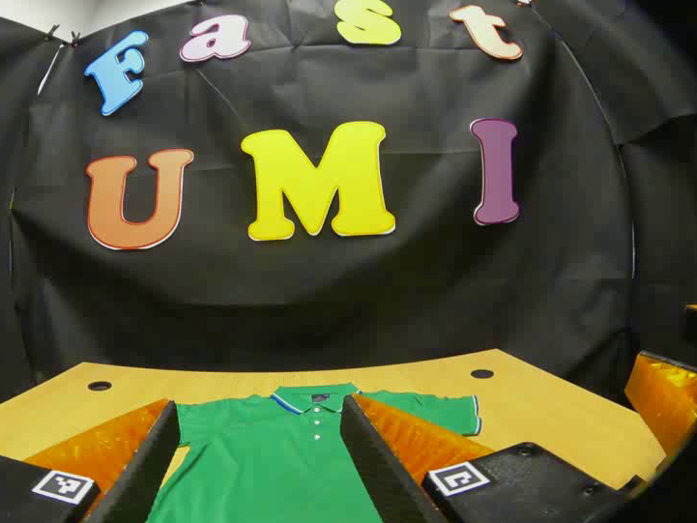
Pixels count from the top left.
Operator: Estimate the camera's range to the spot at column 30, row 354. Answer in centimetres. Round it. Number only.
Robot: 50
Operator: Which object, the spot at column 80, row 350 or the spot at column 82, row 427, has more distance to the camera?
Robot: spot at column 80, row 350
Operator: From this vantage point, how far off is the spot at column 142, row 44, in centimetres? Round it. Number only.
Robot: 59
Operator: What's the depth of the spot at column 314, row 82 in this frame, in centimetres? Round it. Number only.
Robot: 65
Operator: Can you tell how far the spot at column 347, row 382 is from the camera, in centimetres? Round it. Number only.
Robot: 62
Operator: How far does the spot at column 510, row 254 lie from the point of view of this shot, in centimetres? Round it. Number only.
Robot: 70
